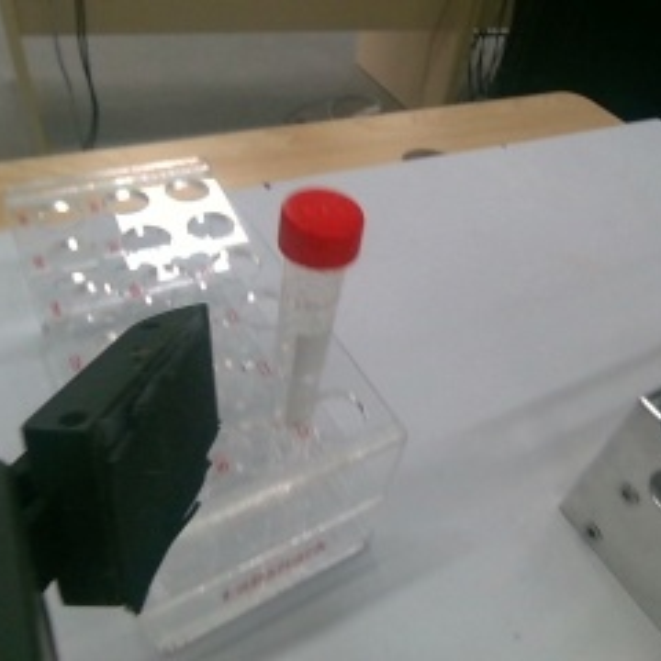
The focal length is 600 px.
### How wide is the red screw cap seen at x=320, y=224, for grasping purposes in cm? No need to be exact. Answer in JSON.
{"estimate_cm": 2}

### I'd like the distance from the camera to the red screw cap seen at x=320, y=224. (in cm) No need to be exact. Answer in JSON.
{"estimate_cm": 14}

